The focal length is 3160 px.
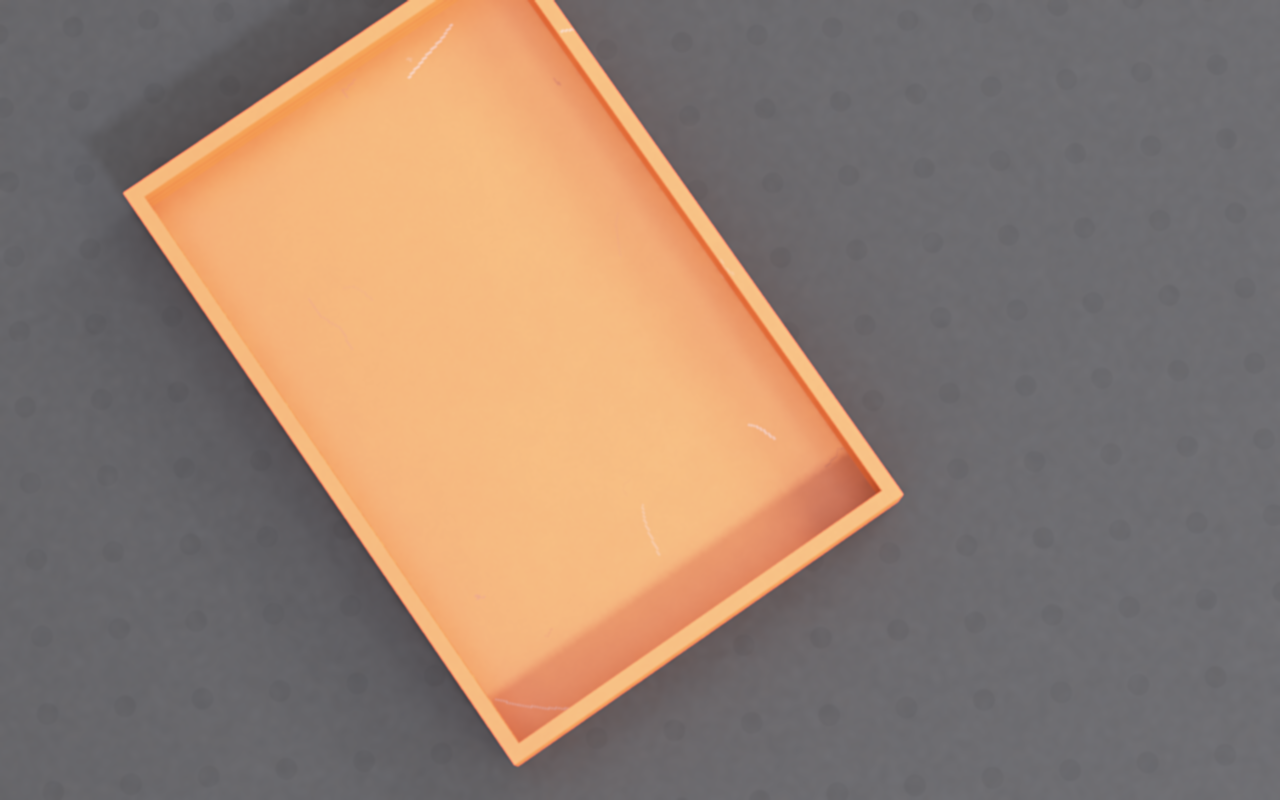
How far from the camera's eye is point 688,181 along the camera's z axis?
483 millimetres

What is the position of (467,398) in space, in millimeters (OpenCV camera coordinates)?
(-26, 0, 476)

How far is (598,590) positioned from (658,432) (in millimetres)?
25

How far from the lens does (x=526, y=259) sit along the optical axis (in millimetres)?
479

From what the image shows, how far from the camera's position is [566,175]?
480 mm

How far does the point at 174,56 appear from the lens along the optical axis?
486 mm

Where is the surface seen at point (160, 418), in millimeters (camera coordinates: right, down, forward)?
(-73, 3, 479)

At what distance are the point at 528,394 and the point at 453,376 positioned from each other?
0.038 ft

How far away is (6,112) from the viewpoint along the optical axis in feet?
1.592

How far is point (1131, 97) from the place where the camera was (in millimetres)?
485

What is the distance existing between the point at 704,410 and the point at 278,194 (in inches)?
2.86

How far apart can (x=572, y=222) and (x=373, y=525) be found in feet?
0.180

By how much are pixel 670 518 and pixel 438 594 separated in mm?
36

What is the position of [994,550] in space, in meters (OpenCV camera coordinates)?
(0.053, 0.023, 0.476)

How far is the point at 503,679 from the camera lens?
0.470 metres

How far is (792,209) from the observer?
1.584ft

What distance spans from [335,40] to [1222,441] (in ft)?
0.487

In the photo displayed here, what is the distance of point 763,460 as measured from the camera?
47.5 centimetres
